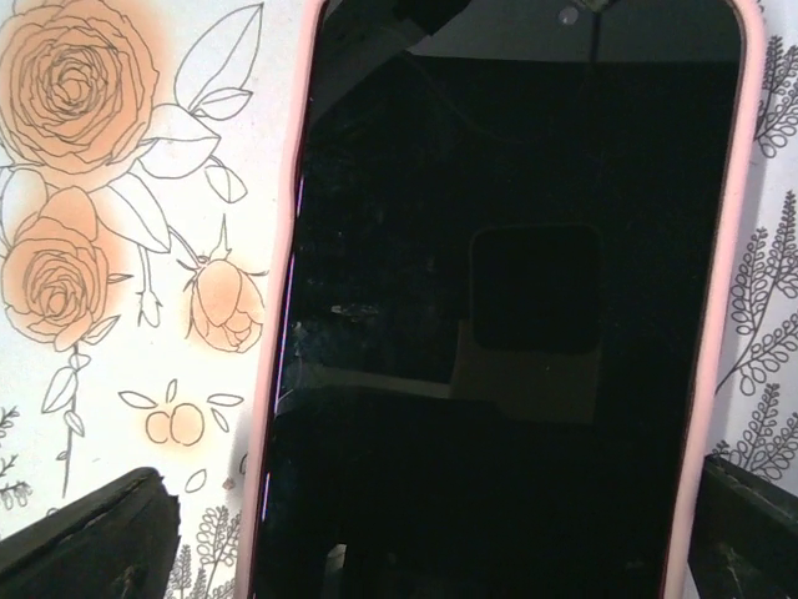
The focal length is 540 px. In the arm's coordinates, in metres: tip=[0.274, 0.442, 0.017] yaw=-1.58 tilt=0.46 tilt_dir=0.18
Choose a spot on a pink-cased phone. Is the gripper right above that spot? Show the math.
Pink-cased phone: pixel (720, 267)
Spot straight below the gripper: (433, 485)
Gap right in the picture ≈ 0.051 m
Gap up in the picture ≈ 0.040 m
Picture right, in the arm's axes = (cos(yaw), sin(yaw)) = (cos(-1.58), sin(-1.58)) = (-0.009, -1.000)
Picture up, in the arm's axes = (-sin(yaw), cos(yaw)) = (1.000, -0.009)
Move = gap right × picture right + gap up × picture up = 0.051 × (-0.009, -1.000) + 0.040 × (1.000, -0.009) = (0.040, -0.051) m
Goal = tip + move = (0.274, 0.442) + (0.040, -0.051) = (0.314, 0.391) m
Distance to move = √(0.040² + (-0.051)²) = 0.065 m
Lined up (within 0.02 m)? 0.065 ≥ 0.02, so no
